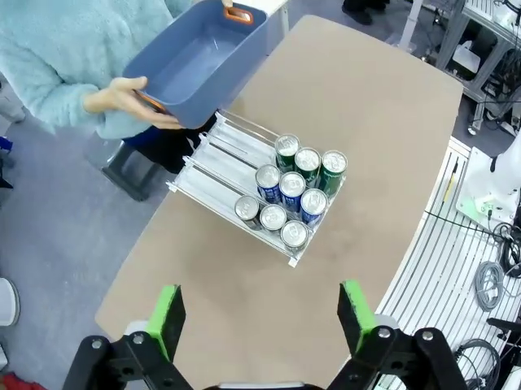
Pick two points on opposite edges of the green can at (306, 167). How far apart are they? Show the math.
Actual size ≈ 4.7 cm
Edges: (295, 167), (319, 167)
Size in pixels = 319 − 295 = 24 px
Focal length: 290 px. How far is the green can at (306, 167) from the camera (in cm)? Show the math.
Distance from the camera = focal length × actual size ÷ size in pixels = 290 × 4.7 ÷ 24 = 56.8 cm
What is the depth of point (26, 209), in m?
1.864
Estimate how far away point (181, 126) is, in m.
0.530
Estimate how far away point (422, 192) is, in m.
0.671
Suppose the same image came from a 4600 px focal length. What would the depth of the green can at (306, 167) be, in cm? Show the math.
Distance from the camera = focal length × actual size ÷ size in pixels = 4600 × 4.7 ÷ 24 = 900.8 cm
